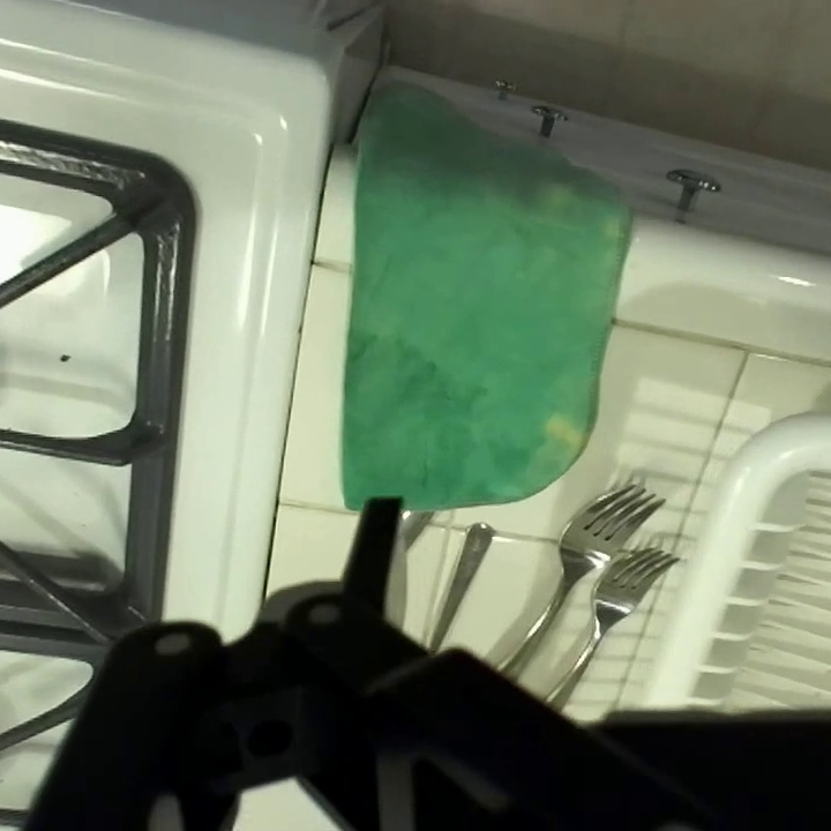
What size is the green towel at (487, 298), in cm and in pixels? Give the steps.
Physical size ≈ 15.7 cm
Edges: (476, 503), (497, 137)
Size in pixels = √((497 - 476)² + (503 - 137)²) = 367 px
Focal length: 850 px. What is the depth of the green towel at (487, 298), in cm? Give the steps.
Depth = focal length · physical size / size in pixels = 850 · 15.7 / 367 = 36.4 cm
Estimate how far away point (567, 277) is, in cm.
34.3
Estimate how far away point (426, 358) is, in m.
0.353
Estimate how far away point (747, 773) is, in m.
0.087
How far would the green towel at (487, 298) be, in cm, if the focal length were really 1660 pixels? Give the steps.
Depth = focal length · physical size / size in pixels = 1660 · 15.7 / 367 = 71.0 cm
